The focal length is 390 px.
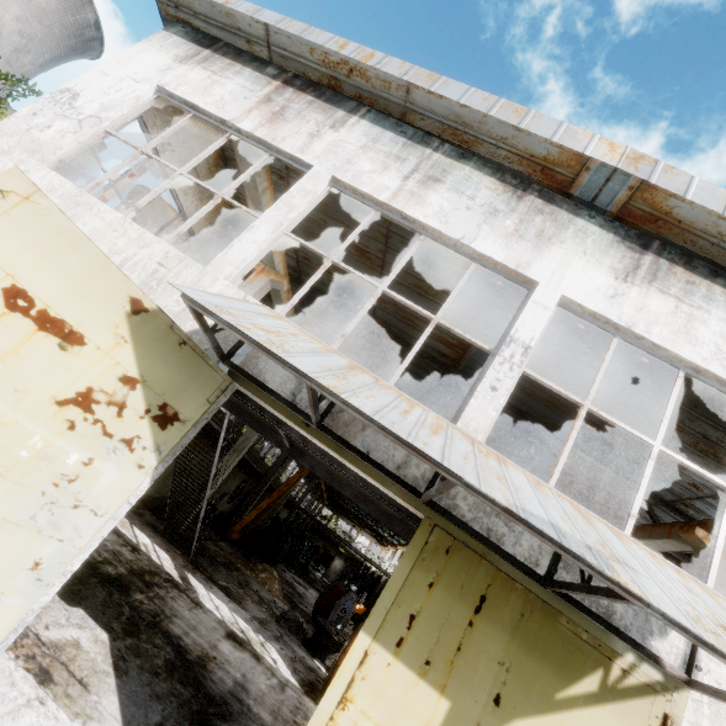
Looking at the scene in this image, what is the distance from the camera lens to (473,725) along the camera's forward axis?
143 inches

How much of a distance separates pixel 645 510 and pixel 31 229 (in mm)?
16359

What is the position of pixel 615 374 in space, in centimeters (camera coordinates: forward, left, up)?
(927, -579, -25)

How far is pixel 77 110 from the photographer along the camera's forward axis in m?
6.88

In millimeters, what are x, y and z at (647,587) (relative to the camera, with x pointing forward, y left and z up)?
(2981, -2086, -1646)

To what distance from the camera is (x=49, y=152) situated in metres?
6.42

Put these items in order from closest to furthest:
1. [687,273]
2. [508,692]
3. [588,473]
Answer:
[508,692] → [687,273] → [588,473]

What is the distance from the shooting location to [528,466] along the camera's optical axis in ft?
50.9

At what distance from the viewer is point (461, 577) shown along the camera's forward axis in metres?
4.14

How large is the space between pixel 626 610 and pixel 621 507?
11492 millimetres

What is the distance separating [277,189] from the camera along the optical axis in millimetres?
10944

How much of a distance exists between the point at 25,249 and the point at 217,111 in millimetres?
5302

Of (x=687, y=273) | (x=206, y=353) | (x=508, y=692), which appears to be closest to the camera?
(x=508, y=692)

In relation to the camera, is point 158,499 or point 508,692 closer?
point 508,692

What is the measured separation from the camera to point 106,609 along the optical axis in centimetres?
679

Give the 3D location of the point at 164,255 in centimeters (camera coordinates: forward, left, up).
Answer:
(565, 290, 157)

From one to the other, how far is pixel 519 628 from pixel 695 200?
20.6 feet

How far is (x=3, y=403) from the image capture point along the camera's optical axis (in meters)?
3.31

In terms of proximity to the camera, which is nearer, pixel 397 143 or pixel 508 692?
pixel 508 692

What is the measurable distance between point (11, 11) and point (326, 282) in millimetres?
76738

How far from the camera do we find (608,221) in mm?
6478

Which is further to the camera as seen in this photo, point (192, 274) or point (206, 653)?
point (206, 653)

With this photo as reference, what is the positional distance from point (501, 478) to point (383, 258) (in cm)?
820
